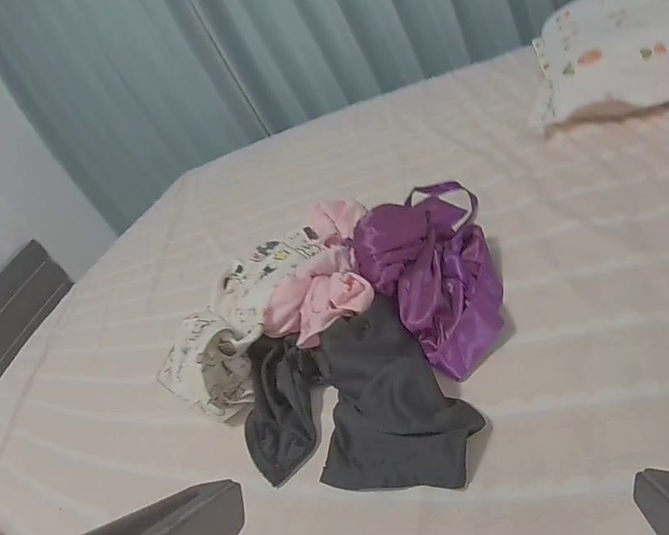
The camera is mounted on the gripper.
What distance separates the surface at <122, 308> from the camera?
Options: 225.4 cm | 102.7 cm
102.7 cm
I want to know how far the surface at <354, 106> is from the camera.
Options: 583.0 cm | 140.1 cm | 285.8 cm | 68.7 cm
140.1 cm
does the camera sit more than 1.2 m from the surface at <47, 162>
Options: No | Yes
Yes
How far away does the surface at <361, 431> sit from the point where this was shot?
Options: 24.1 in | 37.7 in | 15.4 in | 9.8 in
15.4 in
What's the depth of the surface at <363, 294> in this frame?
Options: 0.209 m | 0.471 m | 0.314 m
0.471 m
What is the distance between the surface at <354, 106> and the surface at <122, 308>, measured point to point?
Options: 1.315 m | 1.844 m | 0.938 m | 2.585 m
0.938 m
